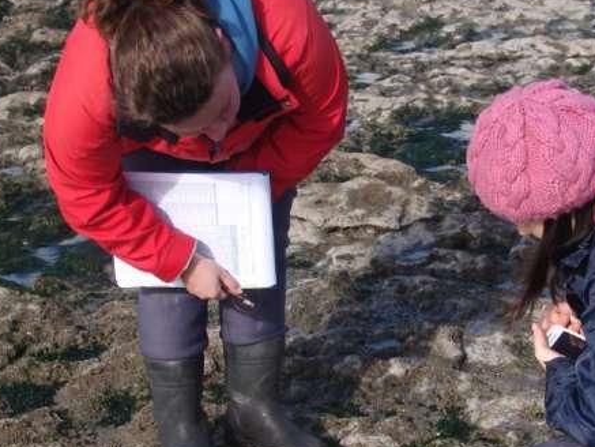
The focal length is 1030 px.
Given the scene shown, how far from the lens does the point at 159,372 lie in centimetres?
369

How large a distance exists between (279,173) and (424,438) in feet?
4.00

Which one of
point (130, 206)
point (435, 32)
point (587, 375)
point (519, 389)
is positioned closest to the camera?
point (587, 375)

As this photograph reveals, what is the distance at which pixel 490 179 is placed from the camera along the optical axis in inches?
101

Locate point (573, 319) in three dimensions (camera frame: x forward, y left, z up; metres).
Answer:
(2.96, -0.81, -0.28)

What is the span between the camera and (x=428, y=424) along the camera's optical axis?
4.07 meters

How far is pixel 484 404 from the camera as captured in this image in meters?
4.15

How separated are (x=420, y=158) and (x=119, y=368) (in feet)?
9.00

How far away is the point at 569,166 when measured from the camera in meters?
2.52

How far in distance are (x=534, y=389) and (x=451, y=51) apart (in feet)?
14.4

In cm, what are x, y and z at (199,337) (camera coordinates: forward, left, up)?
(369, 35, -41)

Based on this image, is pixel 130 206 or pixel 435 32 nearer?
pixel 130 206

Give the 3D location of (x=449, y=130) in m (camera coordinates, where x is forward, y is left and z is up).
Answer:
(6.85, -1.01, 0.62)

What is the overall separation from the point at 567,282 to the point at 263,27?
114 centimetres

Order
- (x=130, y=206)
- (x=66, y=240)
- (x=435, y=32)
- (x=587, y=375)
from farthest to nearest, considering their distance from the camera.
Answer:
(x=435, y=32)
(x=66, y=240)
(x=130, y=206)
(x=587, y=375)

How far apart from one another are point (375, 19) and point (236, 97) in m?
6.20

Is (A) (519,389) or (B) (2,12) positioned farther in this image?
(B) (2,12)

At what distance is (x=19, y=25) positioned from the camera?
907cm

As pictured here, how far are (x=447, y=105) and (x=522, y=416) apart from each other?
11.5ft

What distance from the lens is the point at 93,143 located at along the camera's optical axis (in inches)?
119

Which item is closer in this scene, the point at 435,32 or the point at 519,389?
the point at 519,389

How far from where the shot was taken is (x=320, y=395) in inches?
170

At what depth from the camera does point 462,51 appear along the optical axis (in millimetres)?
8009
